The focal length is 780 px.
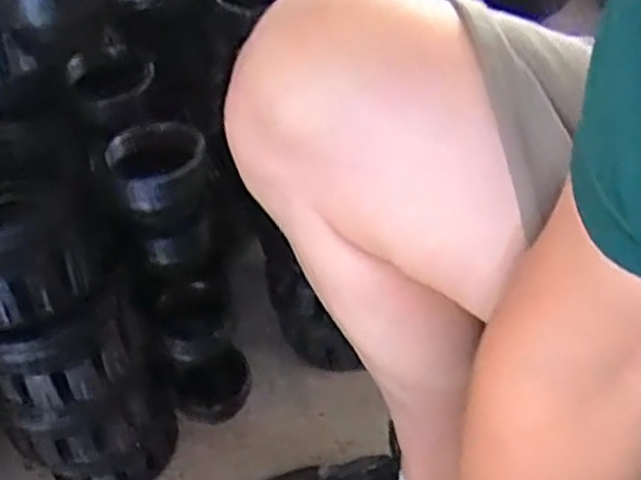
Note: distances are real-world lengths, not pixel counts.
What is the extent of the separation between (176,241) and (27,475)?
314 millimetres

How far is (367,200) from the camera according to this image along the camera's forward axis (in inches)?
16.33

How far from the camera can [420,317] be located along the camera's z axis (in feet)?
1.549

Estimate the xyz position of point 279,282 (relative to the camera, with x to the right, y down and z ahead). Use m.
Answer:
(-0.041, 0.043, 0.757)

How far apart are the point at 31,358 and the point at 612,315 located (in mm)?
403

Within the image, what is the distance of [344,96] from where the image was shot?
394mm

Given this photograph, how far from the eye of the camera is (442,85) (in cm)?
39.5

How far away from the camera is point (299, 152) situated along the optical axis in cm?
40.7

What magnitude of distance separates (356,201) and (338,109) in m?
0.051

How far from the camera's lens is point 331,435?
0.791 metres

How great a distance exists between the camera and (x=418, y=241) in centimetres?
42.0

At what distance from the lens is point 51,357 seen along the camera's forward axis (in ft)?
1.904

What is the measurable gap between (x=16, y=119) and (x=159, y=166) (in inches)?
4.88

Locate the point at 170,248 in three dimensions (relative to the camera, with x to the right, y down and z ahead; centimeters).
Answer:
(-12.3, 0.8, 63.1)

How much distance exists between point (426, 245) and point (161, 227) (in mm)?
273

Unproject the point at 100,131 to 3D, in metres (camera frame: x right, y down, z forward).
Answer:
(-0.183, -0.088, 0.648)

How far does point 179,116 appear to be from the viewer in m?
0.732
